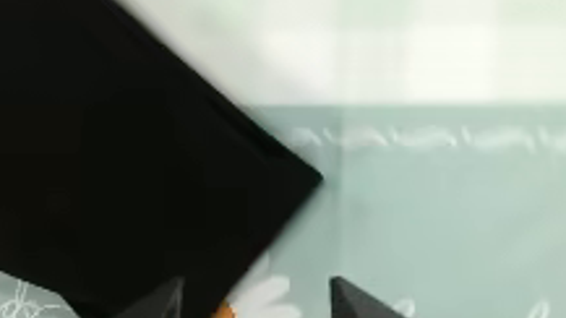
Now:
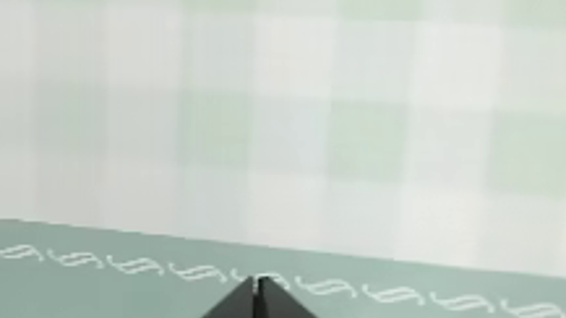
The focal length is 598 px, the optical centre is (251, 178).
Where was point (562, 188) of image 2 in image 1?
out of view
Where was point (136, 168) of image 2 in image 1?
[315, 35]
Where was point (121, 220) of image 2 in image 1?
[297, 92]
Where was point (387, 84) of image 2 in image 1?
out of view
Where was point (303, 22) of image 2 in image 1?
out of view
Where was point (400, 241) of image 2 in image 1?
out of view
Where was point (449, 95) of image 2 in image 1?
out of view
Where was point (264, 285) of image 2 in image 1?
on the gripper
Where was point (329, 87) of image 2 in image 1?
out of view
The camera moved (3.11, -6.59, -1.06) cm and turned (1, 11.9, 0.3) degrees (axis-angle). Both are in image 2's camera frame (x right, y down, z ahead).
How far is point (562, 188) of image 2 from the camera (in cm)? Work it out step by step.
In image 1: out of view, so can't triangulate
Depth by eye ≈ 30.4 cm
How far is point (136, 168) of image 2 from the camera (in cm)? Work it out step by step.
In image 1: (315, 35)
Lens distortion: small
With the camera's turn undone = (315, 35) rotated by (-1, -11.9, -0.3) degrees = (190, 46)
Disparity in y = 46 - 168 = -122 px
Pixels from centre = 46 - 178 = -132 px
Depth = (focal length * move down - pixels from centre * move ahead) / disparity = (598 * (-6.59) - (-132) * (-1.06)) / (-122) = (-3940.82 - 139.92) / (-122) = -4080.74 / (-122) = 33.4 cm
